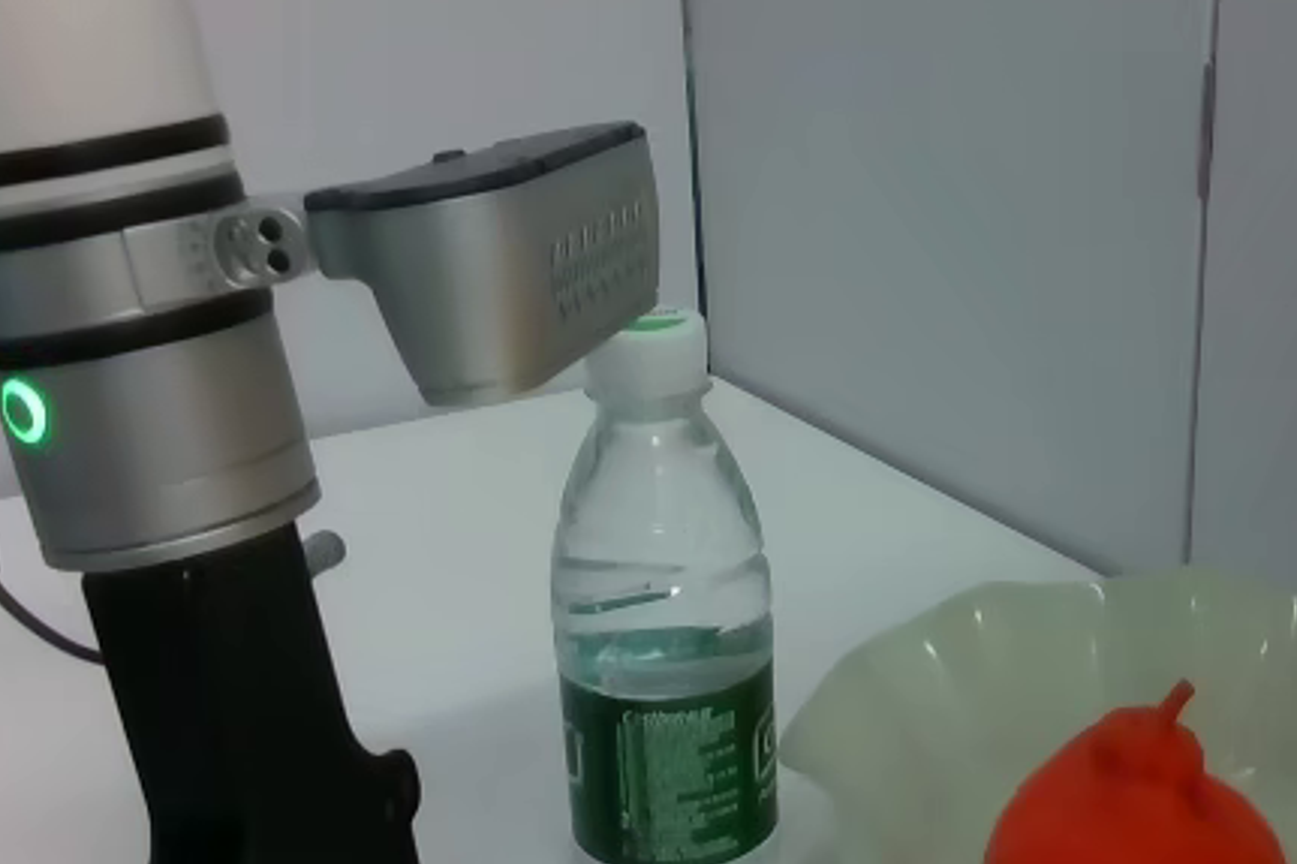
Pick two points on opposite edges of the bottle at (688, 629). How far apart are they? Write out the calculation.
Physical size: about 5.8 cm
Edge pixels: (555, 634), (771, 627)
Size in the image = sqrt((771 - 555)^2 + (634 - 627)^2) = 216 px
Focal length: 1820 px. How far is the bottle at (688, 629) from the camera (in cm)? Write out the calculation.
Depth = focal length * physical size / size in the image = 1820 * 5.8 / 216 = 48.9 cm
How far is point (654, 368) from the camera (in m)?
0.46
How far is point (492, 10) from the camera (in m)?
0.92
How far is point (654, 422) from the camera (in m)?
0.47
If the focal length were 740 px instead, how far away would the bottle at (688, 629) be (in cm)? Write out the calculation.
Depth = focal length * physical size / size in the image = 740 * 5.8 / 216 = 19.9 cm
